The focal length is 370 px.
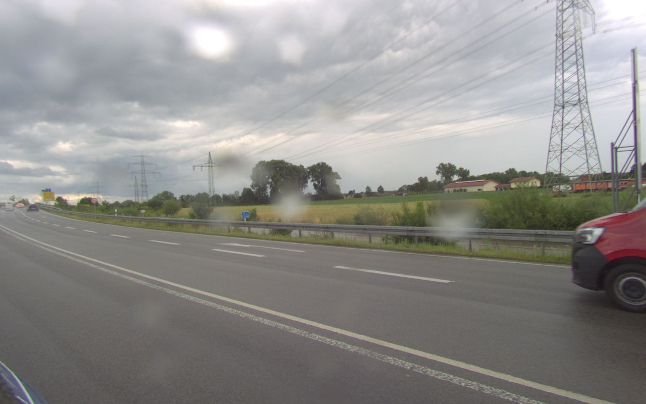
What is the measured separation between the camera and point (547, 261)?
9822 millimetres

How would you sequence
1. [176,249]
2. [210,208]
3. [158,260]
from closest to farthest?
[158,260] → [176,249] → [210,208]

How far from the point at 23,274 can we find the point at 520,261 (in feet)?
41.4

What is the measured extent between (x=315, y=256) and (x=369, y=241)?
3676 mm

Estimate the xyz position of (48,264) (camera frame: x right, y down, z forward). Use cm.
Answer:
(-742, 166, 997)

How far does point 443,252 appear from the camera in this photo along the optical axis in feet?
38.2

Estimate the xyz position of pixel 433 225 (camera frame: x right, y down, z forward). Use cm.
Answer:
(433, 89, 1467)

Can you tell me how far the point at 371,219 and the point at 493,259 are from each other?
27.7 metres

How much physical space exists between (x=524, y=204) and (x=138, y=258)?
2577 centimetres

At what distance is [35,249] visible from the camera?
14411 millimetres

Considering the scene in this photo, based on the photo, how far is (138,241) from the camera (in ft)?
57.6

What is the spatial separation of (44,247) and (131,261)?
730 centimetres

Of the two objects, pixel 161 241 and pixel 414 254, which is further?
pixel 161 241

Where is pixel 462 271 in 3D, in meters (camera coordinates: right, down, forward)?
(3.20, 1.55, 8.53)

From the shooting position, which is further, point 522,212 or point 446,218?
point 522,212

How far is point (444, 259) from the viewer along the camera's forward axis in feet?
34.8

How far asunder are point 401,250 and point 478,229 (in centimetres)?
256

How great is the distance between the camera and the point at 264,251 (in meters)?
13.0

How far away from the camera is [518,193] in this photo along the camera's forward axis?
27.3 m

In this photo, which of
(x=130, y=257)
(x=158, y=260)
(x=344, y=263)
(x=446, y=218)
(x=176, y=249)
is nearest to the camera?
(x=344, y=263)

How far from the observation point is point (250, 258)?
1094 cm

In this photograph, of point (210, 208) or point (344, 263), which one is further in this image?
point (210, 208)

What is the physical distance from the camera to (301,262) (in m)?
10.2
